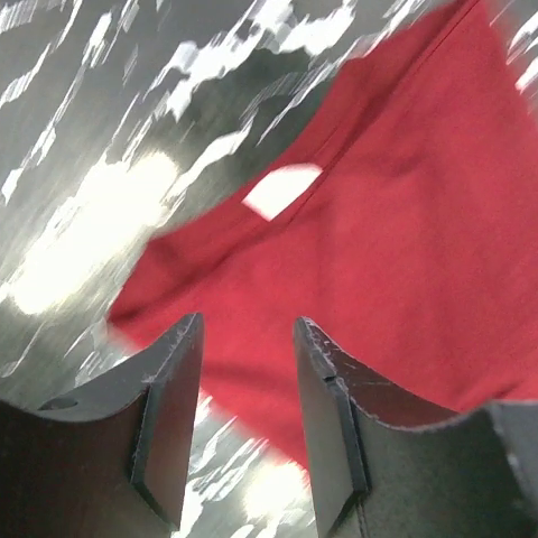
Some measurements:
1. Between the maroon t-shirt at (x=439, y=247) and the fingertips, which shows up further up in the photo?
the maroon t-shirt at (x=439, y=247)
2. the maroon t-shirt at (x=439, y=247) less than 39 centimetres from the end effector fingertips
yes
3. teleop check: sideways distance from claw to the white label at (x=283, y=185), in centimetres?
right 1.9 centimetres
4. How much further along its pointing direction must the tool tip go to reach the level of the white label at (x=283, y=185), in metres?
0.133 metres
